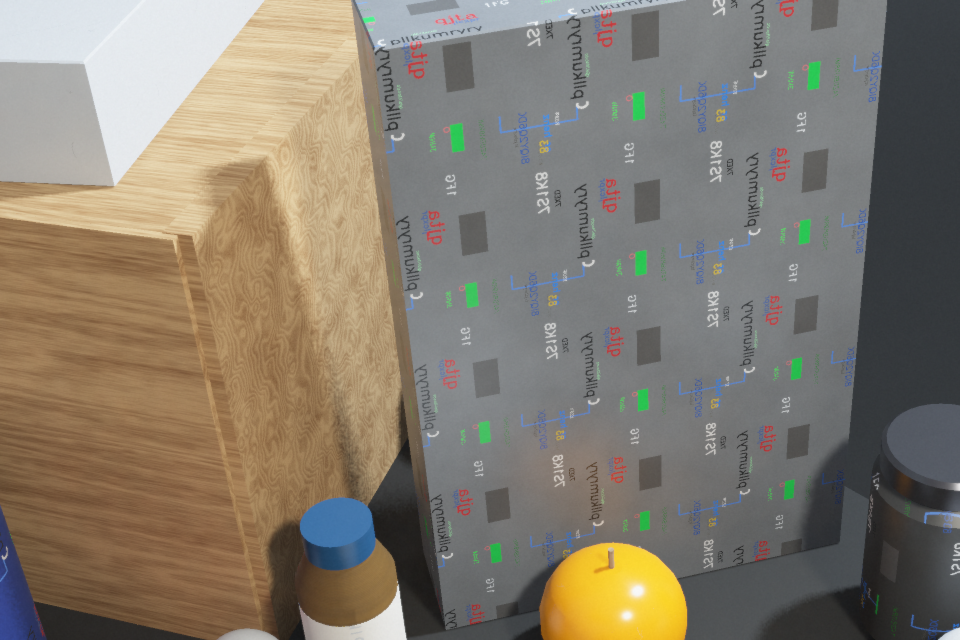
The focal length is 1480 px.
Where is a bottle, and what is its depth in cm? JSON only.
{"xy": [346, 576], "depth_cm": 60.7}
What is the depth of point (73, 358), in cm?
61.2
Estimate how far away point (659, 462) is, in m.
0.658
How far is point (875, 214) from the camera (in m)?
2.380
